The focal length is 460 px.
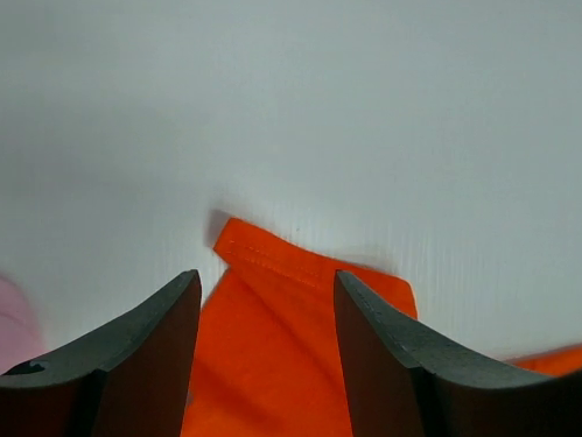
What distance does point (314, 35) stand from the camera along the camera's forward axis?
10.23 inches

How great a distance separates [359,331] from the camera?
109mm

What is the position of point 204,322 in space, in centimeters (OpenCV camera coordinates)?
(-4.8, 5.6, 24.2)

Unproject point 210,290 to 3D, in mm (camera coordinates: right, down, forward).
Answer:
(-45, 40, 245)

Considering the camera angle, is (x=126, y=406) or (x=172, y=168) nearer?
(x=126, y=406)

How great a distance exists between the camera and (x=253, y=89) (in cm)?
24.8

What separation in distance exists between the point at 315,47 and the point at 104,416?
0.236m

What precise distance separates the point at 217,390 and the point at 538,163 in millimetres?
266

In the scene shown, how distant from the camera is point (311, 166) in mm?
263

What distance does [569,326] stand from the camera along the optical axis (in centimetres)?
35.1

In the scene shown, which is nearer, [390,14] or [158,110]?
[158,110]

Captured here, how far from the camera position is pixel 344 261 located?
273mm

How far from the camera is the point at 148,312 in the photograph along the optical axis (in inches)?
4.09

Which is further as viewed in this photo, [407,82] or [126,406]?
[407,82]

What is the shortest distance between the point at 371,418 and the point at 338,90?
0.206 metres

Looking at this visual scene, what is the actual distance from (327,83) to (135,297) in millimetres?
159

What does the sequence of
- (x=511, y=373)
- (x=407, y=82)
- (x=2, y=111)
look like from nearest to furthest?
(x=511, y=373) → (x=2, y=111) → (x=407, y=82)

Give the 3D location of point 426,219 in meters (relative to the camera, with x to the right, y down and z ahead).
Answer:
(0.085, 0.001, 0.294)

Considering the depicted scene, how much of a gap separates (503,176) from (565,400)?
1.001 feet

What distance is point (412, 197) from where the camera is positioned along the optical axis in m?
0.289

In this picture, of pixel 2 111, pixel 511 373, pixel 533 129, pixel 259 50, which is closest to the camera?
pixel 511 373

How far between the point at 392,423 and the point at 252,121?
0.194 m

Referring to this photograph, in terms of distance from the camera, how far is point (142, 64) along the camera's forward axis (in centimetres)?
22.6
